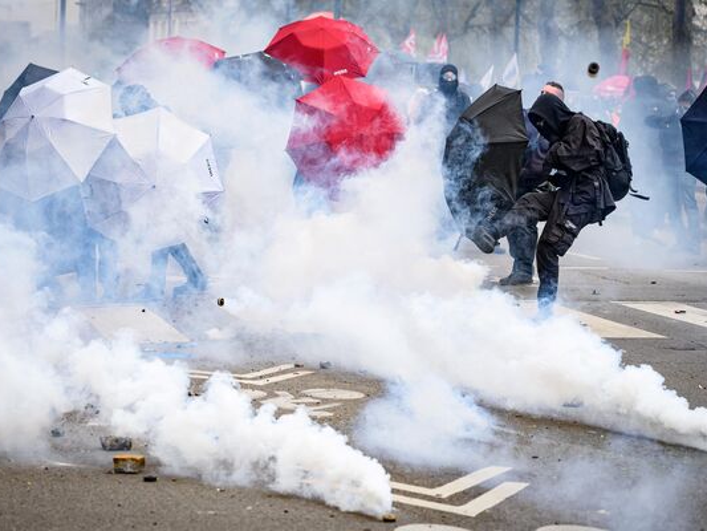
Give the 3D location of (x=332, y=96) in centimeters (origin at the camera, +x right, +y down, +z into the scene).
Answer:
(-19, -152, 1150)

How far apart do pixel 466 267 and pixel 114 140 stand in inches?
139

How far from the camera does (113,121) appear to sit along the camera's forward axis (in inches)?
387

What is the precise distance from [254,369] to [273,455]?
244cm

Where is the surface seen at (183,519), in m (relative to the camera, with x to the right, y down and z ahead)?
(-0.63, 0.95, 4.79)

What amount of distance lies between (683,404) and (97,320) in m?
4.53

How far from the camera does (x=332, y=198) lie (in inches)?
441

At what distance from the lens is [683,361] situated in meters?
8.61

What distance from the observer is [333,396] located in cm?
706

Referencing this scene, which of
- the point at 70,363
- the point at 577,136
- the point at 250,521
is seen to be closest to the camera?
the point at 250,521

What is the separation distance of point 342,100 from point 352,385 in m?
4.61

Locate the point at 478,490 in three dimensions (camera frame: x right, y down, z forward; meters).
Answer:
(0.52, 0.94, 5.36)

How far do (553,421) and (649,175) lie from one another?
12718mm

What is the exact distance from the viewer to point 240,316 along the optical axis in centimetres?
966

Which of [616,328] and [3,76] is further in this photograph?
[3,76]

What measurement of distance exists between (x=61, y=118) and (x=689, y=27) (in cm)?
3524

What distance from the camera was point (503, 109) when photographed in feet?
33.0

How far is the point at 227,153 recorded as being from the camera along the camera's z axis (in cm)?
1145

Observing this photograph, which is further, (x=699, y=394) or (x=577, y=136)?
(x=577, y=136)

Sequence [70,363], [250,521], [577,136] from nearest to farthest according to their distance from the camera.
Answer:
[250,521], [70,363], [577,136]

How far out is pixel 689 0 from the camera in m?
41.6

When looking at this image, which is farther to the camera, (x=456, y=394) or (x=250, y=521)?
(x=456, y=394)

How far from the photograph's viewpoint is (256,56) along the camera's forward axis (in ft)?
39.6
